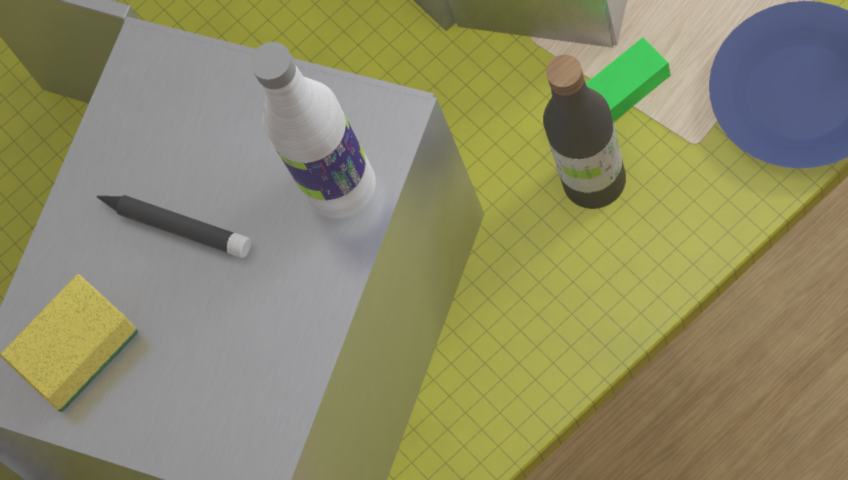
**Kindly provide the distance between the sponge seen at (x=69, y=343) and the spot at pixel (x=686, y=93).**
65 cm

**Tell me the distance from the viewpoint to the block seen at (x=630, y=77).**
199 cm

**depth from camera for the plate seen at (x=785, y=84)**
198 cm

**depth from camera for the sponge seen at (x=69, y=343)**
170 cm

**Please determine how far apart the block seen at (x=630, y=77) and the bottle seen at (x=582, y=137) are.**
17 cm

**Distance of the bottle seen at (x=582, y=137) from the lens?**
184 cm

